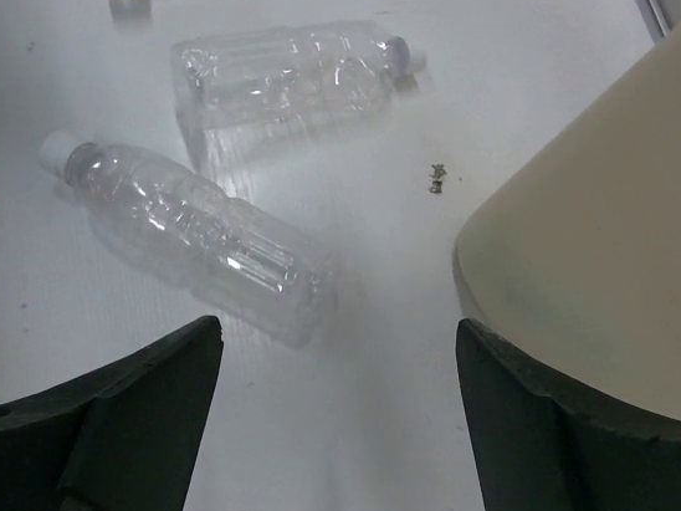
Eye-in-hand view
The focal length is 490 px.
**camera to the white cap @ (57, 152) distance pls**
36.0 centimetres

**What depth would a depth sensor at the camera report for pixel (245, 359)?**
34.6 centimetres

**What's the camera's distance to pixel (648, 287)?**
22.4 centimetres

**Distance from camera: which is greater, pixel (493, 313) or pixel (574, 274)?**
pixel (493, 313)

